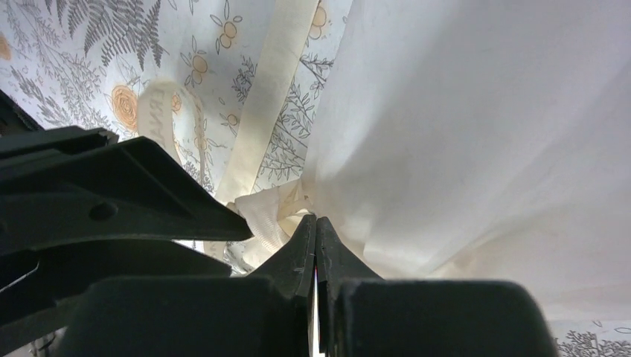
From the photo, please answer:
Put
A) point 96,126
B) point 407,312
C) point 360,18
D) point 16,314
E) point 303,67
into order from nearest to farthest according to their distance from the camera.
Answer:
point 407,312 → point 16,314 → point 360,18 → point 303,67 → point 96,126

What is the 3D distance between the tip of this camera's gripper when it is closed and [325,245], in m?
0.046

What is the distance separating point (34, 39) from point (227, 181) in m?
0.226

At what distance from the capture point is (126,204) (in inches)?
5.15

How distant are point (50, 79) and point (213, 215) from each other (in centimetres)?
26.9

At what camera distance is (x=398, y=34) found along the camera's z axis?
15.6cm

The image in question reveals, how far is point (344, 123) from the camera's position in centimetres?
18.7

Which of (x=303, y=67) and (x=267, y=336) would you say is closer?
(x=267, y=336)

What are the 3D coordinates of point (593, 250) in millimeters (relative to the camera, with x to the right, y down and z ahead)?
(135, 34, 157)

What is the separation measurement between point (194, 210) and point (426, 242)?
13.0 cm

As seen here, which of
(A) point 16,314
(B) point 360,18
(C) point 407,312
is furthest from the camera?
(B) point 360,18

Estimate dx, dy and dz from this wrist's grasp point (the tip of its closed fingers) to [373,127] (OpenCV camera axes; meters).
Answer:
(0.031, -0.049, 0.030)

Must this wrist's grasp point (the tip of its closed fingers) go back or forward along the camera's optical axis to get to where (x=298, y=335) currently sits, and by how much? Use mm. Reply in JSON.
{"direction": "back", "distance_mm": 95}

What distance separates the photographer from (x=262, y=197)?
182mm

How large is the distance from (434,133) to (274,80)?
0.101 meters

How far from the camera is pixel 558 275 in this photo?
0.552 feet

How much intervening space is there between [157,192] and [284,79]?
9.8 cm

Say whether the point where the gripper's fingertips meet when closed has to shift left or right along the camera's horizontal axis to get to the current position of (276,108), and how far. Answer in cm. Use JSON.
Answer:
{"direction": "left", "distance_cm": 2.6}

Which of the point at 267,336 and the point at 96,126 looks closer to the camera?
the point at 267,336

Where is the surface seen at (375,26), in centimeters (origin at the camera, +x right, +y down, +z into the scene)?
(2.8, -7.8, 16.0)

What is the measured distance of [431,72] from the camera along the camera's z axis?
6.17 inches

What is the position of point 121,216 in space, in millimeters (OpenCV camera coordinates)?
(-81, 14, 131)

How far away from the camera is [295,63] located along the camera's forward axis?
7.45 inches

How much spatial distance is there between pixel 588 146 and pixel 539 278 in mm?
75

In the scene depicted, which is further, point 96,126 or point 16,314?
point 96,126

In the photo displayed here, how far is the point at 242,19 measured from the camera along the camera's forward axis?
0.192m

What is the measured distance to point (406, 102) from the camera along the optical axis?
6.60 inches
